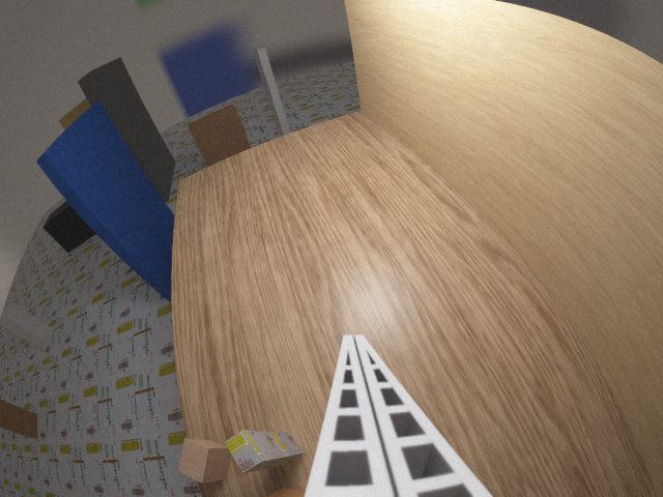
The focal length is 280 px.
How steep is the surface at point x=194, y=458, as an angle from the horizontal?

0 degrees.

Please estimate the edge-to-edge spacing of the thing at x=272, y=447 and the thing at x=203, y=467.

87 mm.

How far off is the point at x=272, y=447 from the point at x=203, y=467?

152 mm.

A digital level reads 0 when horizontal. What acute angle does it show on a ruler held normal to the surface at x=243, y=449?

90 degrees.

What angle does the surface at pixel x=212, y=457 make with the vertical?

1 degree.

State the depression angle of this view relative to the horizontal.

51 degrees.

